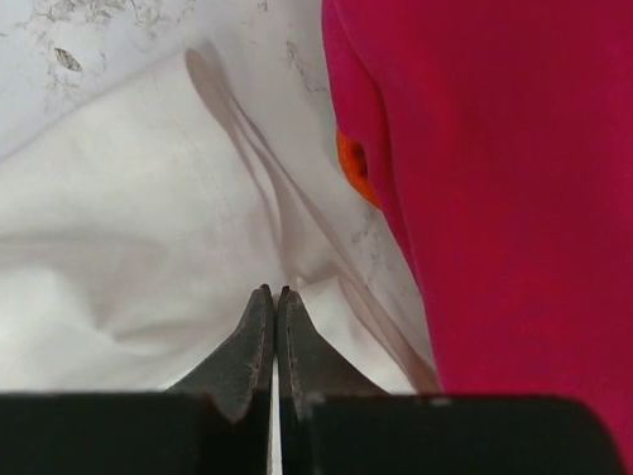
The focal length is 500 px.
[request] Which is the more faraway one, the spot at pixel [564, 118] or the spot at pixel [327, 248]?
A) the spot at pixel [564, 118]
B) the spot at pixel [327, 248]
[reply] B
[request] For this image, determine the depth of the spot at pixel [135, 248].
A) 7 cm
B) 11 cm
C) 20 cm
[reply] C
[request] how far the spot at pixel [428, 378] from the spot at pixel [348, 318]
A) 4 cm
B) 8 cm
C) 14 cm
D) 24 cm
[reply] A
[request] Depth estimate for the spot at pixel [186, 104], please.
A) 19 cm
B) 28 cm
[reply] A
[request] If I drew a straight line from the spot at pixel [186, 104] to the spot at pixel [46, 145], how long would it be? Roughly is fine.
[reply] 6 cm.
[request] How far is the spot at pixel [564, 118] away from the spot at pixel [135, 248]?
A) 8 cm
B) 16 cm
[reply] B
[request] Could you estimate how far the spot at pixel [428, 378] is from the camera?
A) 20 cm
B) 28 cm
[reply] A
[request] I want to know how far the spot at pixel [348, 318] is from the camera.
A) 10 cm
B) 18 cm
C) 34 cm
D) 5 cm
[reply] B
